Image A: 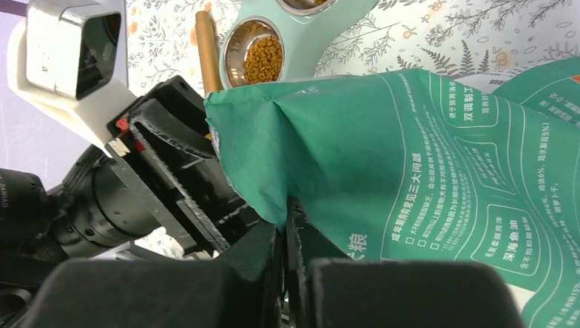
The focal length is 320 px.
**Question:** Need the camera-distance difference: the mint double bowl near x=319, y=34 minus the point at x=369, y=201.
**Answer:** approx. 10.5 in

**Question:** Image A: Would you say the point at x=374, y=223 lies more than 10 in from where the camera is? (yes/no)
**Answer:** no

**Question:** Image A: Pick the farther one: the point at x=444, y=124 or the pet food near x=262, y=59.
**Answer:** the pet food near x=262, y=59

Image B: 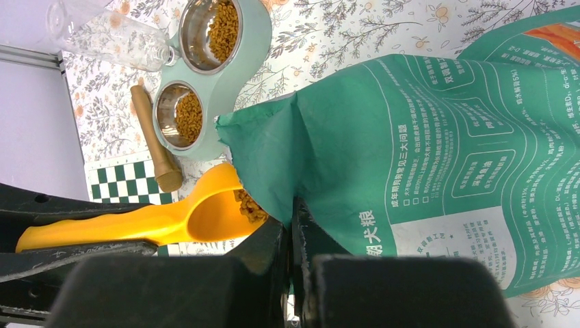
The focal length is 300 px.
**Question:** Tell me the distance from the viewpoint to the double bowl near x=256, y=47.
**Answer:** approx. 18.2 in

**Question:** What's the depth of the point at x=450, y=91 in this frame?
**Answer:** approx. 7.5 in

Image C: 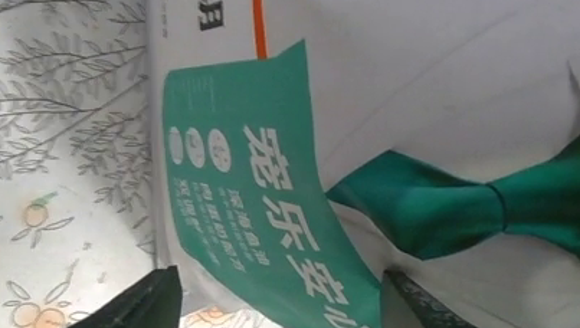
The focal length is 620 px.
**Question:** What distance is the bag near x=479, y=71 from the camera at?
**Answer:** approx. 4.3 in

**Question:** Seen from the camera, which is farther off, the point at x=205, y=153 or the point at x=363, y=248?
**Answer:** the point at x=205, y=153

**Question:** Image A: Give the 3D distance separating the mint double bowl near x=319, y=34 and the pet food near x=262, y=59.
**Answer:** approx. 4.0 in

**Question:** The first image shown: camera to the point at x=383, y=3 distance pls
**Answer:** approx. 16.0 in

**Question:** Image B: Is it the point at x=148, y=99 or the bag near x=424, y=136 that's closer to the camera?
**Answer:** the bag near x=424, y=136

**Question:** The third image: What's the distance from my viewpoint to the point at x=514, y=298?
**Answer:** approx. 4.6 in

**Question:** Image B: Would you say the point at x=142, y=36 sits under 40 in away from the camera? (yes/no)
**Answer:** yes

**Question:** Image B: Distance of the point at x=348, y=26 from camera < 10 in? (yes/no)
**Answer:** no

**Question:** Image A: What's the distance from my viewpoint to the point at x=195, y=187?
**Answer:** approx. 7.1 in

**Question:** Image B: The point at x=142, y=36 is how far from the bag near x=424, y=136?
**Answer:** approx. 18.1 in

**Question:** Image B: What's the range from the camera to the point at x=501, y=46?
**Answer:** approx. 10.1 in

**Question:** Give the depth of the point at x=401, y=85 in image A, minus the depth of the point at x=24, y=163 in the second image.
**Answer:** -21.6 in

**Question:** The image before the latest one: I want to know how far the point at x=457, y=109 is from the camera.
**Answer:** approx. 6.8 in

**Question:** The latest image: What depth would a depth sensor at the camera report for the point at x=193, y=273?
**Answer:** approx. 10.2 in

